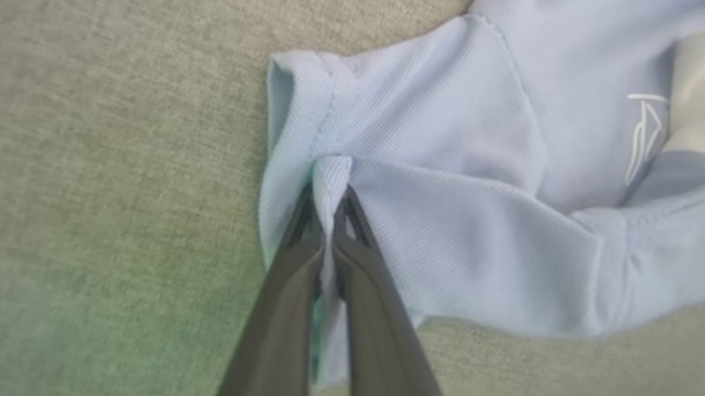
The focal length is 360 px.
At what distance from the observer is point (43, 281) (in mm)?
80

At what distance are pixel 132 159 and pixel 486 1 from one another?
4.54 inches

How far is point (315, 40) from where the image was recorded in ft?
0.31

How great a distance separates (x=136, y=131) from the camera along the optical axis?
8.2 cm

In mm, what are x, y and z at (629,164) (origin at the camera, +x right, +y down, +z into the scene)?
(107, -13, 144)

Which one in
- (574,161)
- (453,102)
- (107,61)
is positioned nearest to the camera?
(107,61)

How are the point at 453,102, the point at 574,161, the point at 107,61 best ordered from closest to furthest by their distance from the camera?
the point at 107,61 → the point at 453,102 → the point at 574,161

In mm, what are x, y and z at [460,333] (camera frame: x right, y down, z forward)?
(37, 47, 129)

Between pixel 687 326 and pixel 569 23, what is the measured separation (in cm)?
16.5

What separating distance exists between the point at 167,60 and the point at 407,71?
66 mm

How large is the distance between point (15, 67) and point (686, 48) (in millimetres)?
228

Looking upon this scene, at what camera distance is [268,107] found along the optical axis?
9.3cm

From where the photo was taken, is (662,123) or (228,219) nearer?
(228,219)

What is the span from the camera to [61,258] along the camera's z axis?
0.08m

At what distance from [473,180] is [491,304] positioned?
0.129 ft

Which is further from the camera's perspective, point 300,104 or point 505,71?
point 505,71

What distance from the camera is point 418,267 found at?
0.353 feet

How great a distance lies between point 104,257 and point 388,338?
73 mm

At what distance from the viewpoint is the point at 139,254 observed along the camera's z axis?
3.44 inches

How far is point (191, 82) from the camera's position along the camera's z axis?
0.278ft

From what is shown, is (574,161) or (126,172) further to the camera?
(574,161)

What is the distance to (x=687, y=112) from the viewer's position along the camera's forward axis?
14.7 centimetres

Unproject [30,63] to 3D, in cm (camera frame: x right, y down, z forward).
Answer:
(-7.5, -3.1, 7.0)
